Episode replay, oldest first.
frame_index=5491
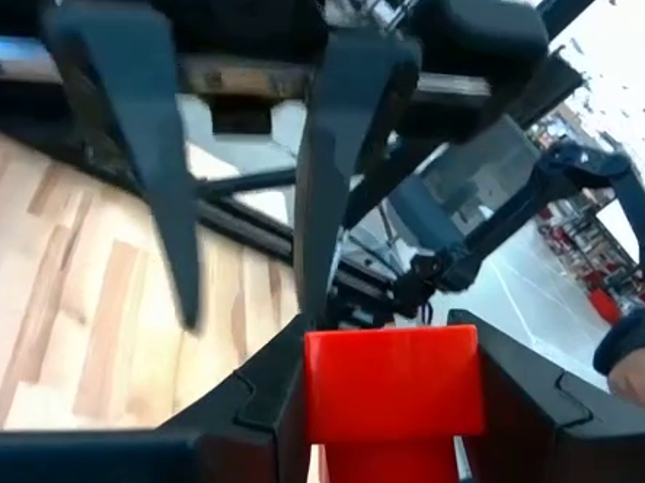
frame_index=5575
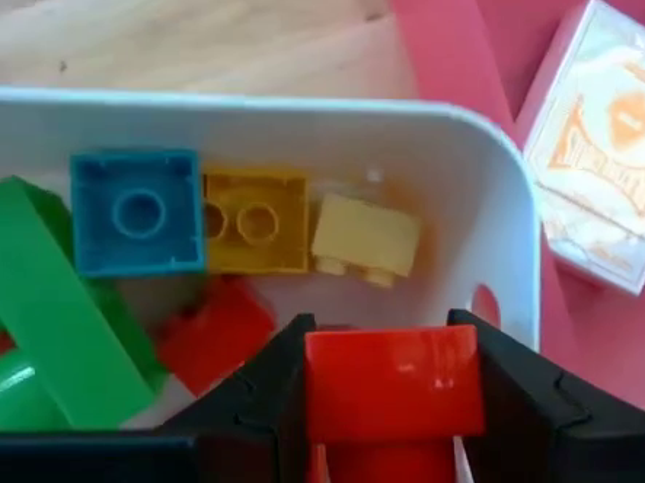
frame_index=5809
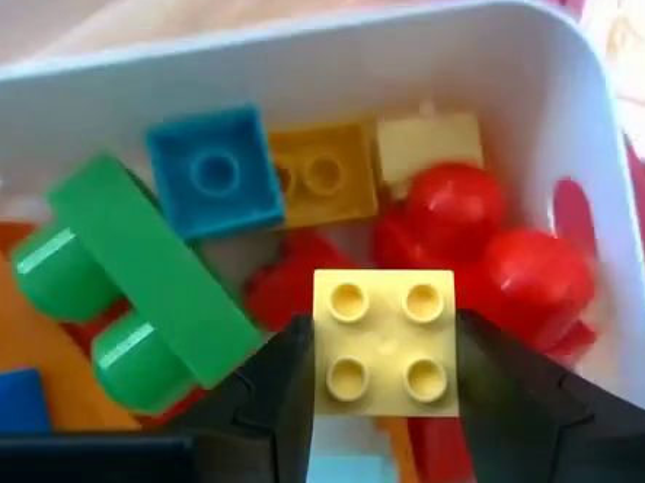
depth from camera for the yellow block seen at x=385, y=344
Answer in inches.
4

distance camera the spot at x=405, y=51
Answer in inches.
5

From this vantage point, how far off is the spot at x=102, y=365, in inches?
5

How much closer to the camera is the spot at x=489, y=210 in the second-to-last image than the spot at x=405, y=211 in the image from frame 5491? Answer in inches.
92

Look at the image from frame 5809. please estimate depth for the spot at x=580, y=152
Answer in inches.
4

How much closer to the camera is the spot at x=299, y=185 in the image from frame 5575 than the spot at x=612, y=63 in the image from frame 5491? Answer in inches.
151

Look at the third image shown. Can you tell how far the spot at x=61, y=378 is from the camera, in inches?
6

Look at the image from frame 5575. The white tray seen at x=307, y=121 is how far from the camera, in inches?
4

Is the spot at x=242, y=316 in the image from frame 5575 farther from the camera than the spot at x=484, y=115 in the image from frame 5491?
no

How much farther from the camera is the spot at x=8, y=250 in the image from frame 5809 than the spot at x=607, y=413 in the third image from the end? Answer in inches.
3

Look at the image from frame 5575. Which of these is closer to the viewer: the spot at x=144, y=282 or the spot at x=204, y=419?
spot at x=204, y=419

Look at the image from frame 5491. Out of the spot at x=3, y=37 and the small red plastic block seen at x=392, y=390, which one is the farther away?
spot at x=3, y=37

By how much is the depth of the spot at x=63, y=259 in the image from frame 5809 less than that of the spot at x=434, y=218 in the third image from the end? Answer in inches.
94

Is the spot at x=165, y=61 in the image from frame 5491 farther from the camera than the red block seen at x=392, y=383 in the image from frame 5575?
yes

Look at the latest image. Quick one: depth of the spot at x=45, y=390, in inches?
6

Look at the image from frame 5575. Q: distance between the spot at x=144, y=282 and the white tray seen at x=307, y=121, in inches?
3

